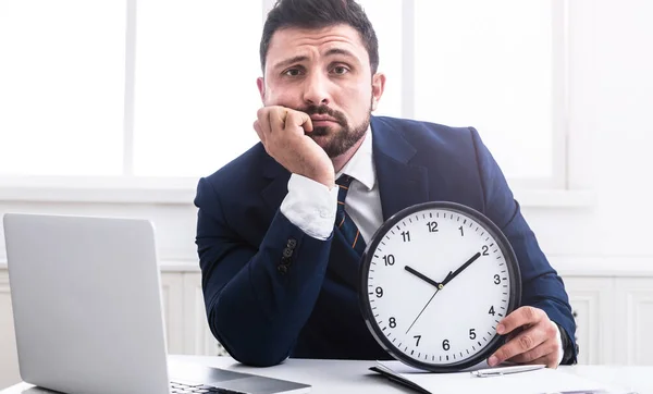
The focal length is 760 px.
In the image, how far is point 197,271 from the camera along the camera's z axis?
9.45ft

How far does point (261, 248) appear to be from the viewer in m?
1.37

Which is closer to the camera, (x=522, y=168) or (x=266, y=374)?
(x=266, y=374)

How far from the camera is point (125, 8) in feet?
10.5

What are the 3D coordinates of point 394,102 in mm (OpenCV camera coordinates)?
(281, -388, 3143)

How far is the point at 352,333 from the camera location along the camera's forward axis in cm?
167

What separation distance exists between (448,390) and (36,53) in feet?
8.85

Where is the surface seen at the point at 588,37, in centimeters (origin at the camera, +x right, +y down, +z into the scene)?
(102, -62, 296)

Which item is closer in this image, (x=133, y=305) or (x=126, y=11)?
(x=133, y=305)

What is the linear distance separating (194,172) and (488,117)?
1.24 meters

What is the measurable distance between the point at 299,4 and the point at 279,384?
0.90 meters

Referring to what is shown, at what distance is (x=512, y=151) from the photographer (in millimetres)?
3133

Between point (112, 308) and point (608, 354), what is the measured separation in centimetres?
225

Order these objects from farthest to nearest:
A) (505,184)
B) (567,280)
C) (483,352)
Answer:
(567,280)
(505,184)
(483,352)

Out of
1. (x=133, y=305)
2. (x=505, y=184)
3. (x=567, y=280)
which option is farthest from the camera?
(x=567, y=280)

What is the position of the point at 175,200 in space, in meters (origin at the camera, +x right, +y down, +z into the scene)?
(-0.59, 0.01, 2.96)

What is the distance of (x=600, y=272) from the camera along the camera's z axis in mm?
2805

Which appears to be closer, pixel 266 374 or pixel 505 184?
pixel 266 374

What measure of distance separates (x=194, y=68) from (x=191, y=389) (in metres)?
2.22

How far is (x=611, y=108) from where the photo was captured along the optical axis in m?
2.93

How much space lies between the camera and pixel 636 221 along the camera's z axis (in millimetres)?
2936

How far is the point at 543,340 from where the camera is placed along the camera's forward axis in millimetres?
1319

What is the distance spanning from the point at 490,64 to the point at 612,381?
204cm
